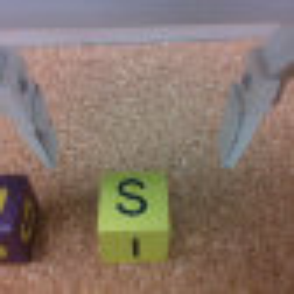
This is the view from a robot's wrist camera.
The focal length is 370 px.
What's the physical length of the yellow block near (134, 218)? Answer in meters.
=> Around 0.044 meters
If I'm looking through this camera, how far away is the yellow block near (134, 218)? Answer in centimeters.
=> Around 17.3 centimeters
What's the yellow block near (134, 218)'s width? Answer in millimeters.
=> Around 31 millimeters
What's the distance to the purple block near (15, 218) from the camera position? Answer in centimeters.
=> Around 17.2 centimeters
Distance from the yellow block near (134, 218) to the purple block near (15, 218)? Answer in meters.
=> Around 0.055 meters
